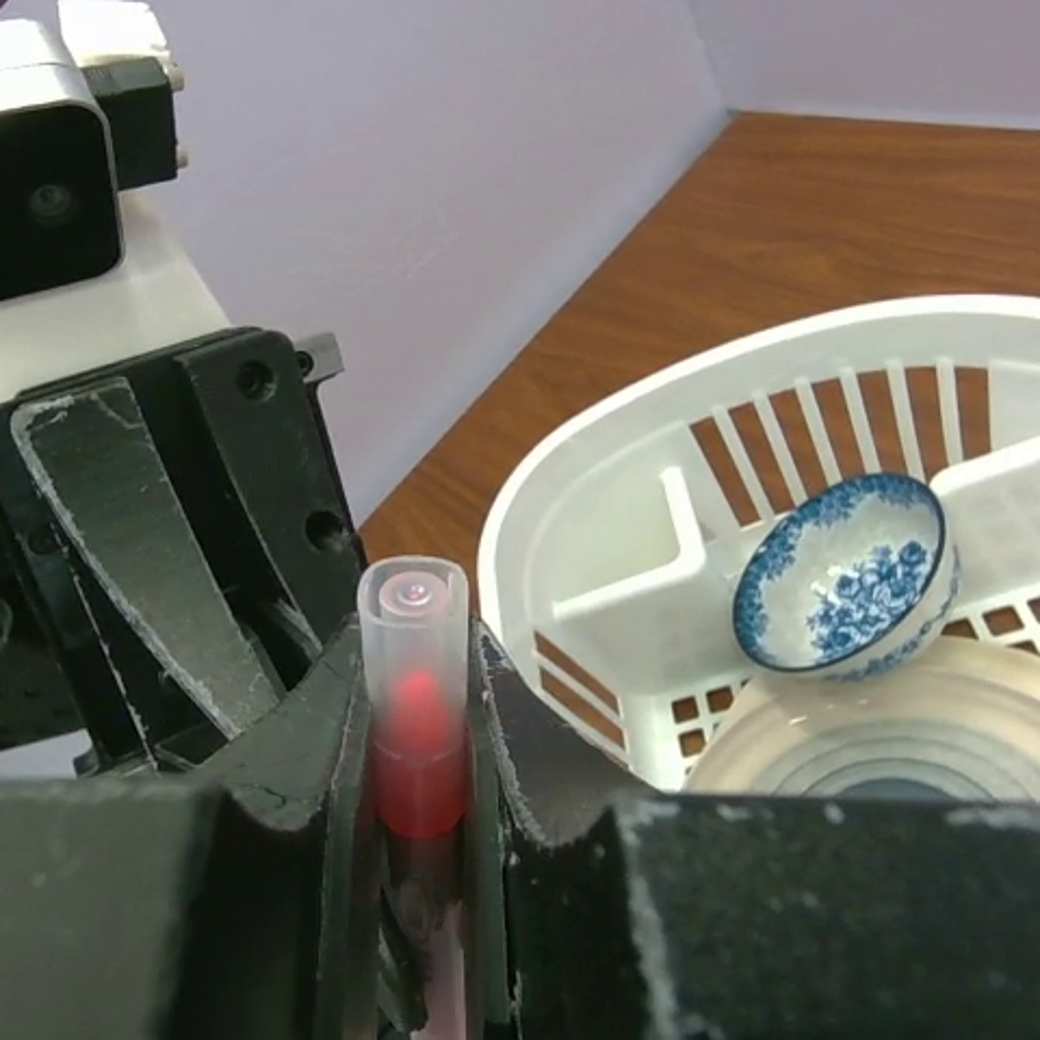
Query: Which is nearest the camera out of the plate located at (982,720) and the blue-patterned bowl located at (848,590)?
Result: The plate
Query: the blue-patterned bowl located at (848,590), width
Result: About 117 mm
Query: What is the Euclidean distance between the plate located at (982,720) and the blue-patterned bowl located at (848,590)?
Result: About 96 mm
